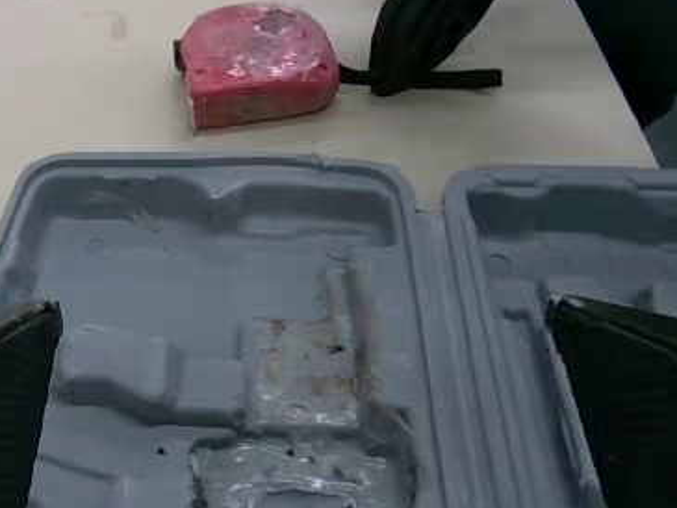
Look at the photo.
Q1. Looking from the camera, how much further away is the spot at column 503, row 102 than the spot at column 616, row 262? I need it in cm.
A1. Roughly 6.6 centimeters.

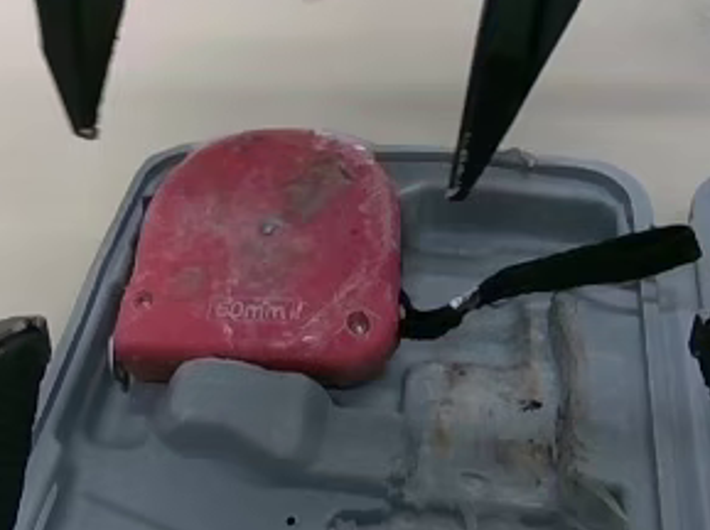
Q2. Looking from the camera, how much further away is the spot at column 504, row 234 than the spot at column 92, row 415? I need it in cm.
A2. Roughly 3.2 centimeters.

